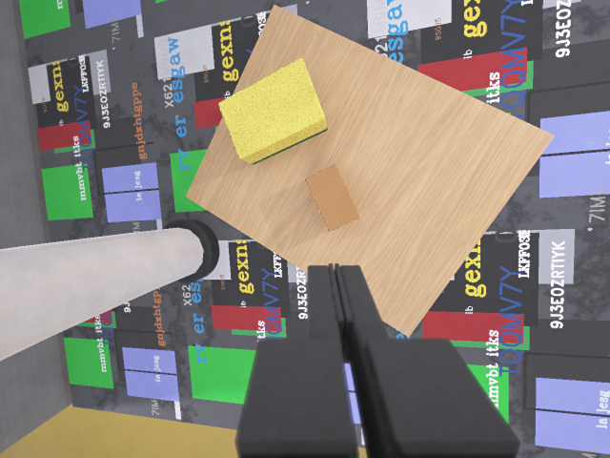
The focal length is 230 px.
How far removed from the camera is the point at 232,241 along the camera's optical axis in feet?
1.063

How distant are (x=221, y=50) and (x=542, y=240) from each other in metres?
0.454

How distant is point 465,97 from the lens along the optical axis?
0.254m

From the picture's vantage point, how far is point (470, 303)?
0.271 meters

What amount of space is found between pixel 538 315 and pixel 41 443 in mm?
2407

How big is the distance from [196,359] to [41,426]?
1.933 metres

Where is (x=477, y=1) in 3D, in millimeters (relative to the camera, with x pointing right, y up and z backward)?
(187, 245, -247)

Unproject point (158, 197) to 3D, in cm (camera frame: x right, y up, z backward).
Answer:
(-21.9, 4.6, -34.1)

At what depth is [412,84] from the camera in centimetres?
26.3

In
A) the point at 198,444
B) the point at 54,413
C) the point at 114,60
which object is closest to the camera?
the point at 114,60

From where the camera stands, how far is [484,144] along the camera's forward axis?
0.254 metres

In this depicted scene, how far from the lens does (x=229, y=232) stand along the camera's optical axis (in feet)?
1.062

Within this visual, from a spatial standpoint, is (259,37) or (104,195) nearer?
(259,37)

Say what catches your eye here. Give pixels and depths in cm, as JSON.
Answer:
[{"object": "sponge", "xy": [274, 114], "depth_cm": 25.7}, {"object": "block", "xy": [332, 197], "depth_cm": 26.0}]

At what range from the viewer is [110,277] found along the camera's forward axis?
0.185 metres

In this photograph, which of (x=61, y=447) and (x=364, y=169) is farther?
(x=61, y=447)

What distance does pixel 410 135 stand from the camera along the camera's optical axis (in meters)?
0.268

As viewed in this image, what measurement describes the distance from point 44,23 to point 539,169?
717 millimetres
